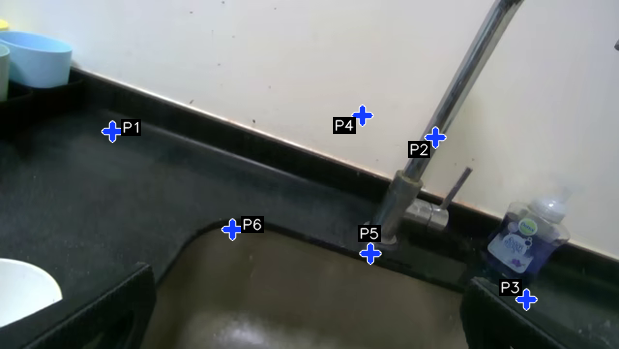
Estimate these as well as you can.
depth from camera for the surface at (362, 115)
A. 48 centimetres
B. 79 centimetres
A
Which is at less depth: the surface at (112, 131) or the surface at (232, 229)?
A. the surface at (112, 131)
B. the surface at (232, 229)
B
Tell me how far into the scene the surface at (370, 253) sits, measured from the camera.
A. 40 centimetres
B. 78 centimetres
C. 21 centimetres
A
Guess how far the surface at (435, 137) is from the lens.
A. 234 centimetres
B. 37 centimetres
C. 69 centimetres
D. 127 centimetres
B
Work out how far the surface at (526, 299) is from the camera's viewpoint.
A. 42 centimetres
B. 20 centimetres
A
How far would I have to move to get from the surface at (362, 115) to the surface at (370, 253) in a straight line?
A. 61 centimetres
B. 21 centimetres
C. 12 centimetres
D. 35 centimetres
B
